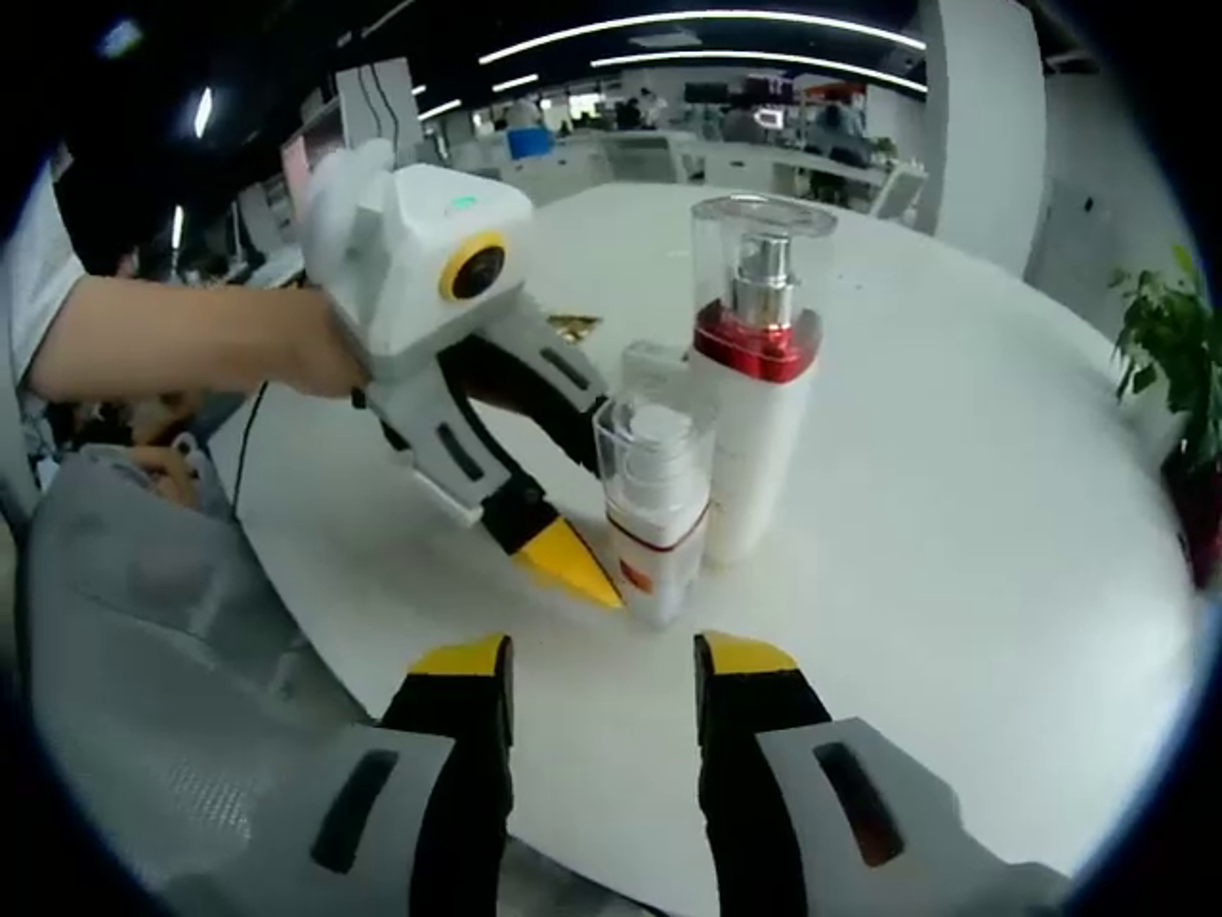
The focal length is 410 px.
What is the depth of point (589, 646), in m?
0.180
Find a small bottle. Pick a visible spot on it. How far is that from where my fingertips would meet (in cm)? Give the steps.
Where the fingertips would meet: pixel (638, 625), depth ≈ 12.8 cm
Small bottle: pixel (655, 434), depth ≈ 10.4 cm
Ahead = object depth − fingertip depth = 10.4 − 12.8 = -2.4 cm
Right of the fingertips ≈ 0.2 cm
Down from the fingertips ≈ -6.2 cm
Total distance = √(ahead² + right² + down²) = √((-2.4)² + 0.2² + (-6.2)²) = 6.7 cm
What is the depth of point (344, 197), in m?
0.085
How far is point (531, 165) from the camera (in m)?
2.196
